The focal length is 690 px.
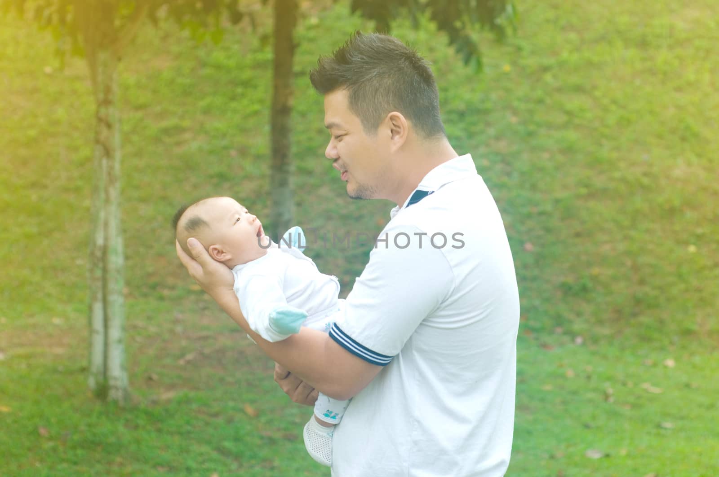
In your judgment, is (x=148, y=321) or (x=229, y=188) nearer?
(x=148, y=321)

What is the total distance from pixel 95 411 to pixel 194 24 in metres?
3.23

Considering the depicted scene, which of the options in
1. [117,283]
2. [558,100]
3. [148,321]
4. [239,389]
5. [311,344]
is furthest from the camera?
[558,100]

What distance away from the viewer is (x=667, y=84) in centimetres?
1032

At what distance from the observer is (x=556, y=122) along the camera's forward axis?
9.80 m

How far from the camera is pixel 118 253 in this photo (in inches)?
183

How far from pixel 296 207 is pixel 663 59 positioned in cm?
624

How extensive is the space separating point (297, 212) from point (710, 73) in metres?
6.74

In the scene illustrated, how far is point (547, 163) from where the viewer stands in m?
9.24

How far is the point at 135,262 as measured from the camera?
8273 mm

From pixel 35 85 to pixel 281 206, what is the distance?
641cm

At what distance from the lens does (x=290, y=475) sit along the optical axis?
4352 millimetres

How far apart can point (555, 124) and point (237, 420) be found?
6696 mm

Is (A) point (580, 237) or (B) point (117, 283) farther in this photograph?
(A) point (580, 237)

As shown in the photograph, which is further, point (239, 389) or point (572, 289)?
point (572, 289)

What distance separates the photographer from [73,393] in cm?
512

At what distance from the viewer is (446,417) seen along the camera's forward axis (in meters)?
1.57

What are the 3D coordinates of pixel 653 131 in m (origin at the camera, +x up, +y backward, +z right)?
(1.49, -9.59, 4.09)

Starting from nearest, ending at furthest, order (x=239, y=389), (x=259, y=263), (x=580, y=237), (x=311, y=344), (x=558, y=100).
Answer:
(x=311, y=344) < (x=259, y=263) < (x=239, y=389) < (x=580, y=237) < (x=558, y=100)

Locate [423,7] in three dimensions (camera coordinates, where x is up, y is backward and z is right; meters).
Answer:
(1.90, -5.65, 0.53)

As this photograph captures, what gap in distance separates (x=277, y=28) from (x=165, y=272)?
3.32 metres

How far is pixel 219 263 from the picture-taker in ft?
6.20

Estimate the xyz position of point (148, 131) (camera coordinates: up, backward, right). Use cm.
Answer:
(158, -1010, -311)
